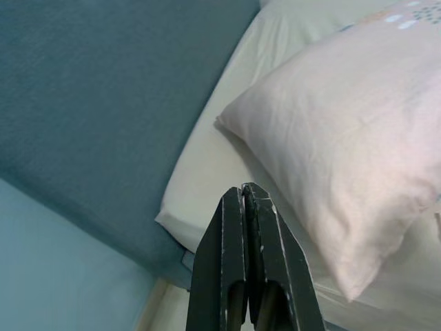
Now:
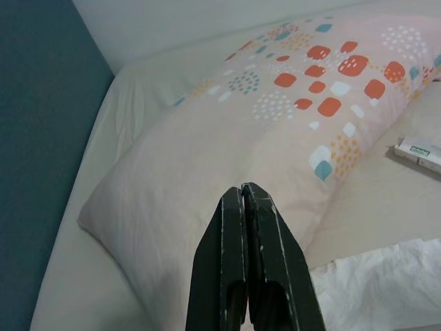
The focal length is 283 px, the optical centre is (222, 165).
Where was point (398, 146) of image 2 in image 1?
out of view
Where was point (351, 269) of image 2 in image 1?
out of view
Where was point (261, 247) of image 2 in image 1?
on the gripper
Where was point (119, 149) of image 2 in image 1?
[259, 72]
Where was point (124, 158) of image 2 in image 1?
[281, 67]
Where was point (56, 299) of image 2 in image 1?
[190, 173]
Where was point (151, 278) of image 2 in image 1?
[299, 163]
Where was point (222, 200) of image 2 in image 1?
on the gripper
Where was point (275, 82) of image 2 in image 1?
out of view
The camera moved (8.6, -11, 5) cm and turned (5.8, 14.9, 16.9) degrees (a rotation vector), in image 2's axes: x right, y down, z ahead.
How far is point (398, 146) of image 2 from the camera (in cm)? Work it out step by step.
In image 1: out of view, so can't triangulate
Depth by eye ≈ 42.6 cm
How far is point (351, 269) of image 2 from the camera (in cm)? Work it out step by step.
In image 1: out of view, so can't triangulate
Depth by eye ≈ 35.6 cm
